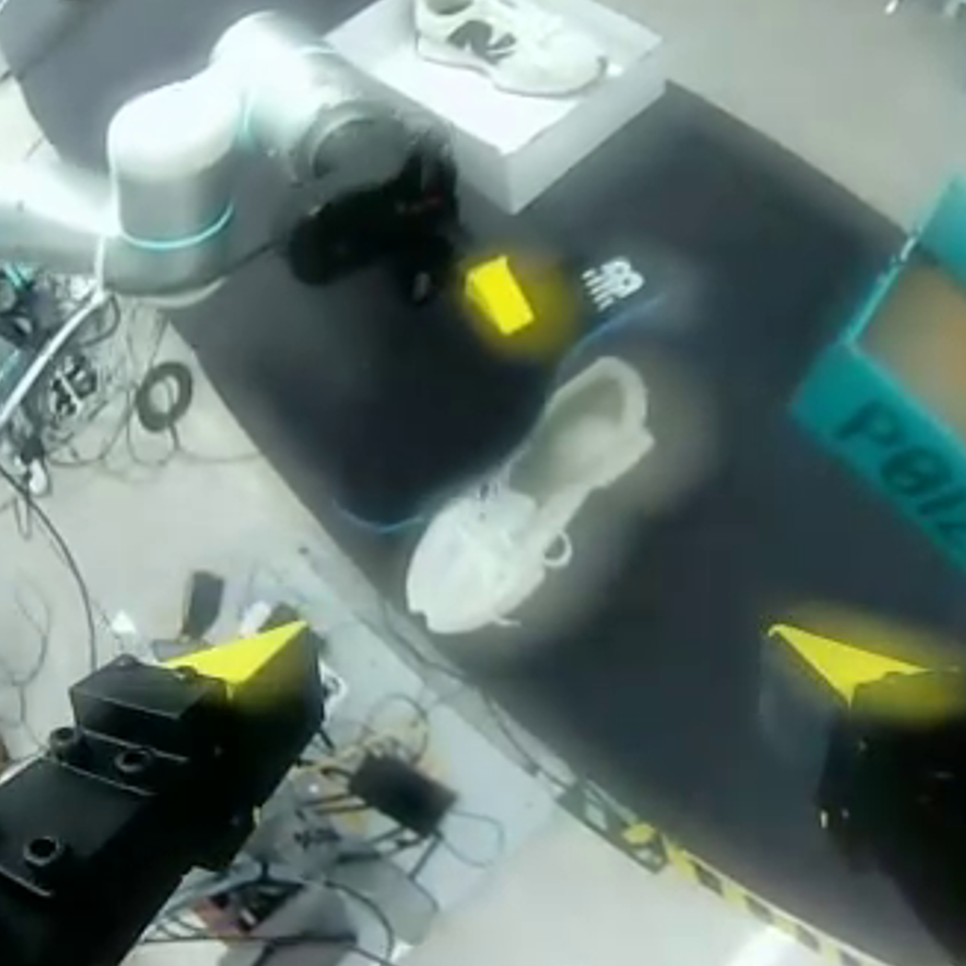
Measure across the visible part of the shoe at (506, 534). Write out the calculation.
Real size ≈ 27.6 cm
Opposite edges: (422, 619), (647, 395)
Apparent size = √((647 - 422)² + (619 - 395)²) = 317 px
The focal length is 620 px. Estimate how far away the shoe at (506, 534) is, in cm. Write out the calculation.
Depth = focal length × real size / apparent size = 620 × 27.6 / 317 = 54.0 cm
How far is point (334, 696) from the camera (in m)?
1.122
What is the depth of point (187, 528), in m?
1.366
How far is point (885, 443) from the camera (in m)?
0.508
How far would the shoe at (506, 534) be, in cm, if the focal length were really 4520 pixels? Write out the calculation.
Depth = focal length × real size / apparent size = 4520 × 27.6 / 317 = 393.5 cm
